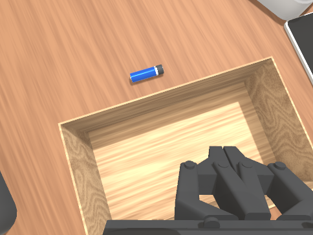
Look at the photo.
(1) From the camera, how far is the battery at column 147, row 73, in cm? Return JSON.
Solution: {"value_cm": 30.5}
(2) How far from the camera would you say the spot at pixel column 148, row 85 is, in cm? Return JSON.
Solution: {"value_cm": 31.7}
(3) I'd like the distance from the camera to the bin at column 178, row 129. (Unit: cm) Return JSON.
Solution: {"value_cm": 30.1}
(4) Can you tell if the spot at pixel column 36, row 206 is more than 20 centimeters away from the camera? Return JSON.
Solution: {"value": true}
